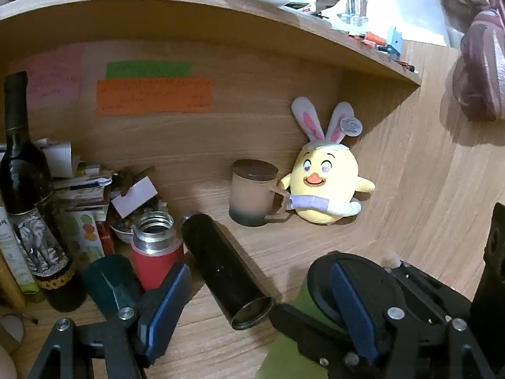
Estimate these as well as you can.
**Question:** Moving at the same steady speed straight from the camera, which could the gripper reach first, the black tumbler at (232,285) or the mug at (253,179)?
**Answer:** the black tumbler

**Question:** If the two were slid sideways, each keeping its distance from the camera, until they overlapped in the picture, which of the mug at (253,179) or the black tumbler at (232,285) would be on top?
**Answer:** the black tumbler

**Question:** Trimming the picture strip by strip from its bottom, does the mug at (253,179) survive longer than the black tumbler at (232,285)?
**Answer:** yes

